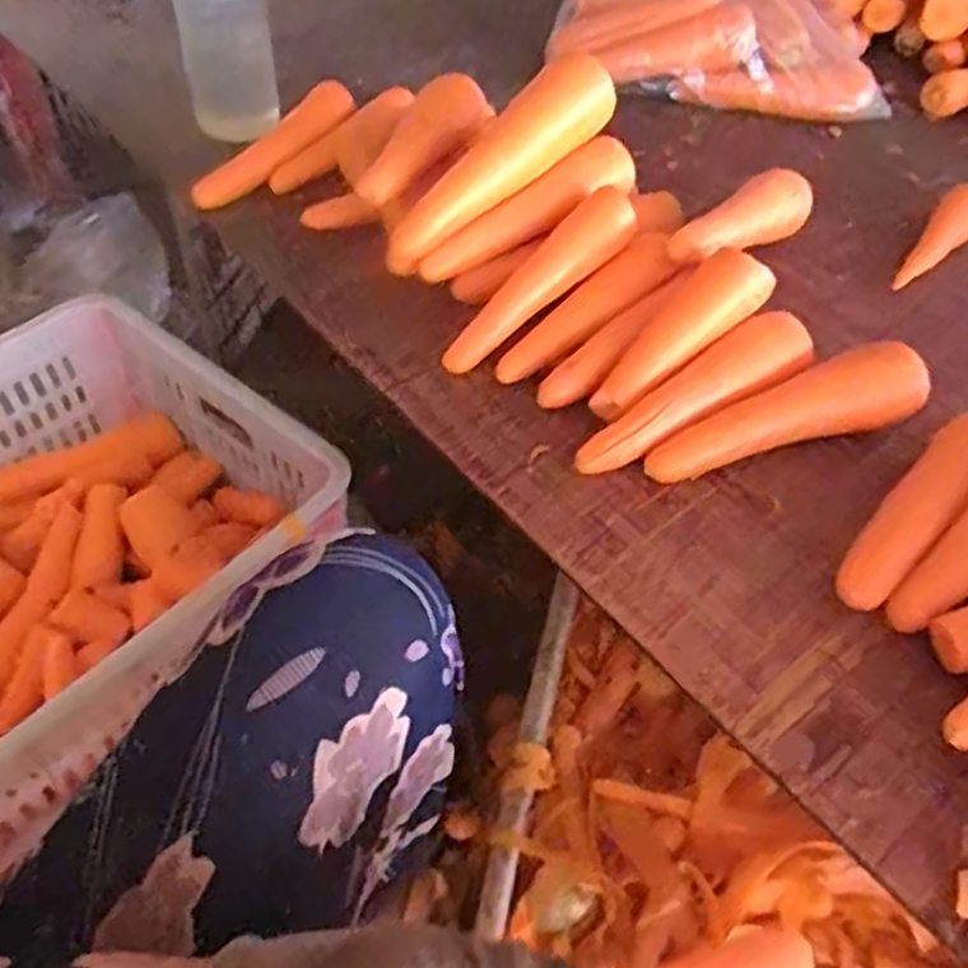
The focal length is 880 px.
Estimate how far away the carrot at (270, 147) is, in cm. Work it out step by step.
Edge pixels: (198, 208), (347, 89)
Physical size ≈ 17.4 cm
Size in pixels = √((347 − 198)² + (208 − 89)²) = 191 px
Distance = focal length × physical size / size in pixels = 880 × 17.4 / 191 = 80.2 cm
